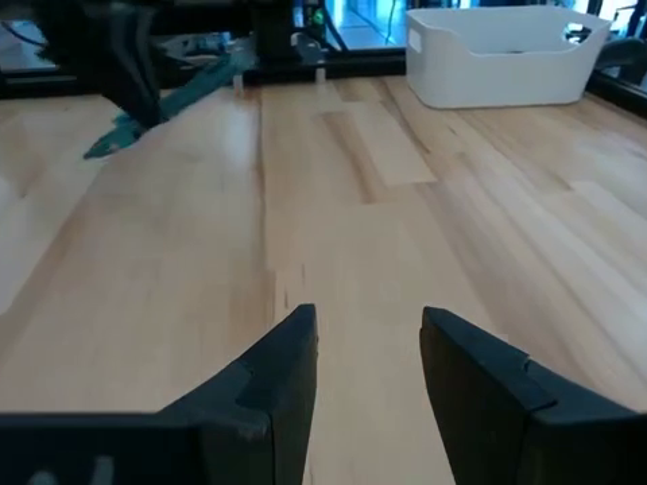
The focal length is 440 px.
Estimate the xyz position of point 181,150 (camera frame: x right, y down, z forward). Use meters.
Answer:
(-0.131, -0.085, 0.405)

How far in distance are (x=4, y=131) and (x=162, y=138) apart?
0.575ft

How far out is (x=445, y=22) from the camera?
1.749ft

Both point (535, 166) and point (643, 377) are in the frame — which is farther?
point (535, 166)

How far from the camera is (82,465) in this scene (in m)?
0.036

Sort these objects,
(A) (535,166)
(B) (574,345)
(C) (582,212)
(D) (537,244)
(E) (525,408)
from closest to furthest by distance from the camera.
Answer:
1. (E) (525,408)
2. (B) (574,345)
3. (D) (537,244)
4. (C) (582,212)
5. (A) (535,166)

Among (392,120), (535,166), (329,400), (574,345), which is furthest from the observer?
(392,120)

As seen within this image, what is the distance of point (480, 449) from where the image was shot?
0.073m

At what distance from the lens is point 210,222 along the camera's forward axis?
30.3 cm

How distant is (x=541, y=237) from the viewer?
0.277m

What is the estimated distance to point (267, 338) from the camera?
83 mm

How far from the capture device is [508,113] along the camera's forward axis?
18.09 inches

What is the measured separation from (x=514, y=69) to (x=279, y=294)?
368mm

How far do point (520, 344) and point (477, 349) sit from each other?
0.485 ft

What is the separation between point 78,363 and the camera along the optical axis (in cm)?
20.6

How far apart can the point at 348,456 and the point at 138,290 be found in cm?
15.0

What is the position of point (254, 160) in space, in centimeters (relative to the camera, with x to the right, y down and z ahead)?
(-6.0, -7.1, 38.3)

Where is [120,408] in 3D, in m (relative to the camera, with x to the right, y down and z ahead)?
(-0.086, 0.071, 0.186)

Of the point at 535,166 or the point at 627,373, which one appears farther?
the point at 535,166

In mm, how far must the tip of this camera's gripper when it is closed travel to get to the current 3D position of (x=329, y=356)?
103

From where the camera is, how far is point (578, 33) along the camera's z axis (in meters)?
0.486

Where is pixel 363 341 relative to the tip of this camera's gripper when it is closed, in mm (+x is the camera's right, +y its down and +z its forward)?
(6, 29, 103)

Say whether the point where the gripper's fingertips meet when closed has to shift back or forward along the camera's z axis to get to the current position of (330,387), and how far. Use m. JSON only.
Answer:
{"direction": "forward", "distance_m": 0.082}

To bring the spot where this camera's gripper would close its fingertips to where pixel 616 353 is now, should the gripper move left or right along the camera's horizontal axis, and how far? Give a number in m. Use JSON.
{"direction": "right", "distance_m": 0.125}

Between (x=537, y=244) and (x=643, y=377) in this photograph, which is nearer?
(x=643, y=377)

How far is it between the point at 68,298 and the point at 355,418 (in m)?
0.172

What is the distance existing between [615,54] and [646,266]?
397 millimetres
